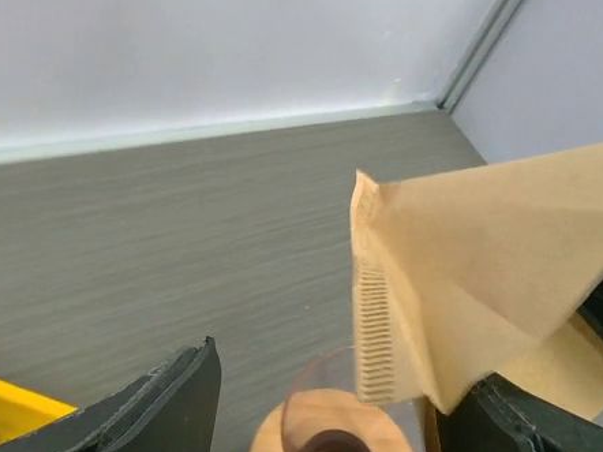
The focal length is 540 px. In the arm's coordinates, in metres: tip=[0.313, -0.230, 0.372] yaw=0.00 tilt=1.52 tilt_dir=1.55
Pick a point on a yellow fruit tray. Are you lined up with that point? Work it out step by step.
Yellow fruit tray: at (15, 410)
Spot straight below the gripper: (324, 362)
Error right in the image ≈ -0.140 m
Error up in the image ≈ 0.095 m, after correcting for the viewing angle (in raw pixels, the point is below the landing spot)
Image right, in the arm's axes = (cos(yaw), sin(yaw)) = (cos(0.00), sin(0.00)) = (1.000, 0.000)
Image up, in the arm's axes = (-sin(yaw), cos(yaw)) = (0.000, 1.000)
Move = error right × image right + error up × image up = -0.140 × (1.000, 0.000) + 0.095 × (0.000, 1.000) = (-0.140, 0.095) m
Target = tip + move = (0.313, -0.230) + (-0.140, 0.095) = (0.173, -0.135) m
Length of the move = √((-0.140)² + 0.095²) = 0.169 m
Lined up (within 0.02 m)? 0.169 ≥ 0.02, so no
